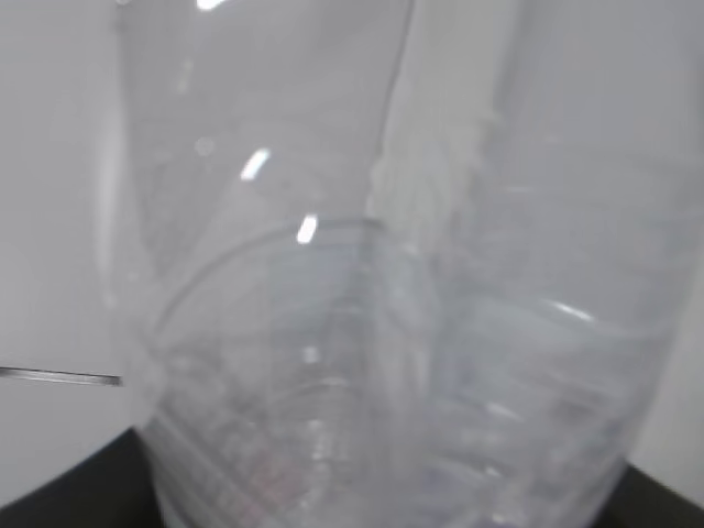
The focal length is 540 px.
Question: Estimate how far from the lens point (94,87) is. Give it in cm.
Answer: About 36.0 cm from the camera.

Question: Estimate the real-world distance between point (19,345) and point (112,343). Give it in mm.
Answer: 57 mm

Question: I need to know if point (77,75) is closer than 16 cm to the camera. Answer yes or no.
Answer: no

